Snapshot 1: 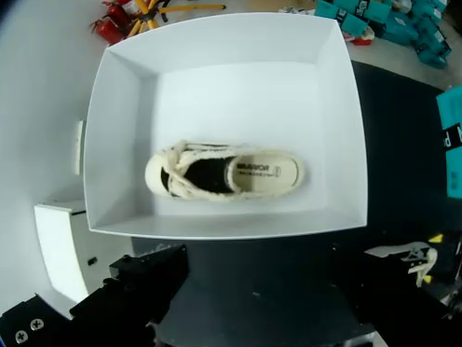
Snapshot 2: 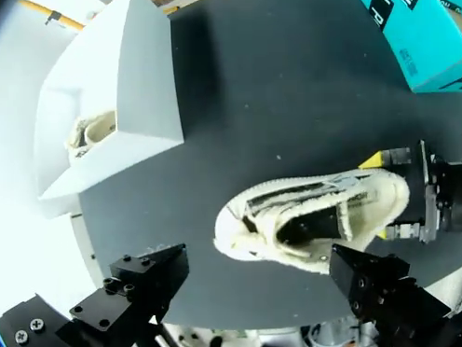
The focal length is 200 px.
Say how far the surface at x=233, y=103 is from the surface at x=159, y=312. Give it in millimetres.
275 millimeters.
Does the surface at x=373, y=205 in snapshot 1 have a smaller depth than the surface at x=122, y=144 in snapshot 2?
No.
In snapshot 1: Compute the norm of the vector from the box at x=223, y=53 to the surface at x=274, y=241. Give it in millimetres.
356 millimeters.
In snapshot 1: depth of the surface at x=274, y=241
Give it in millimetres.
333 millimeters.
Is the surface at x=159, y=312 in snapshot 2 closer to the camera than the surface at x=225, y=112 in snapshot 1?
Yes.
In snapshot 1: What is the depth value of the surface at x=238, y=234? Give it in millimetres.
215 millimeters.
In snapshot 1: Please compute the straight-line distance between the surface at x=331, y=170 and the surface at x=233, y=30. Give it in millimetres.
279 millimeters.
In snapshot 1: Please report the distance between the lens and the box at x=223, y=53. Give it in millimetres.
313 millimeters.
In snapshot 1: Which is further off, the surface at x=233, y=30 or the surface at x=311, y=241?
The surface at x=311, y=241.
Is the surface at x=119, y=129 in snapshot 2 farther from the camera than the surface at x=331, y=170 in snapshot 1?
No.
